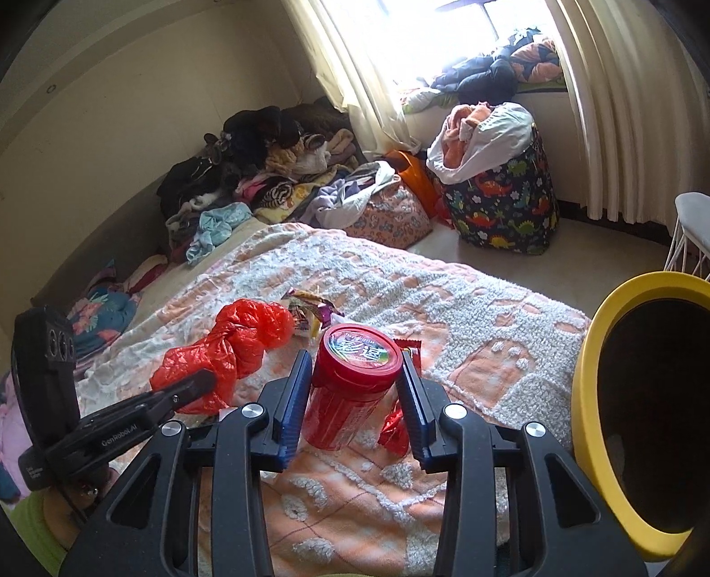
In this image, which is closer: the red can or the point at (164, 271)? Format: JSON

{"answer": "red can"}

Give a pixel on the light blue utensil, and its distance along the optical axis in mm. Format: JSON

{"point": null, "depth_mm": null}

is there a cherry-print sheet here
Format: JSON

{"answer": false}

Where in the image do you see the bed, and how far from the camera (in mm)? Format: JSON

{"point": [490, 319], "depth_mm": 245}

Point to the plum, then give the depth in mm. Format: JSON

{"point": null, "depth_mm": null}

